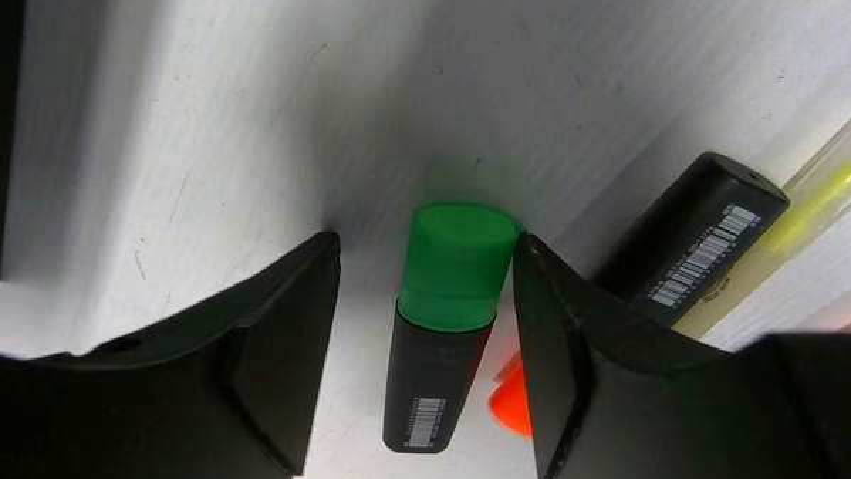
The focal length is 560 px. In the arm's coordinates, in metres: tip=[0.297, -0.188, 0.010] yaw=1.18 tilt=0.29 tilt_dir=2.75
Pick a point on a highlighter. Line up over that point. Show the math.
Highlighter: at (462, 242)
Where the gripper would land: (423, 245)
Error right in the image ≈ 0.009 m
Error up in the image ≈ 0.009 m
Image right, in the arm's axes = (cos(yaw), sin(yaw)) = (cos(1.18), sin(1.18)) = (0.381, 0.925)
Image up, in the arm's axes = (-sin(yaw), cos(yaw)) = (-0.925, 0.381)
Move = error right × image right + error up × image up = 0.009 × (0.381, 0.925) + 0.009 × (-0.925, 0.381) = (-0.005, 0.012) m
New position = tip + move = (0.297, -0.188) + (-0.005, 0.012) = (0.292, -0.176) m
Distance to move = √((-0.005)² + 0.012²) = 0.013 m
Lined up before the move (within 0.02 m)? 0.013 < 0.02, so yes
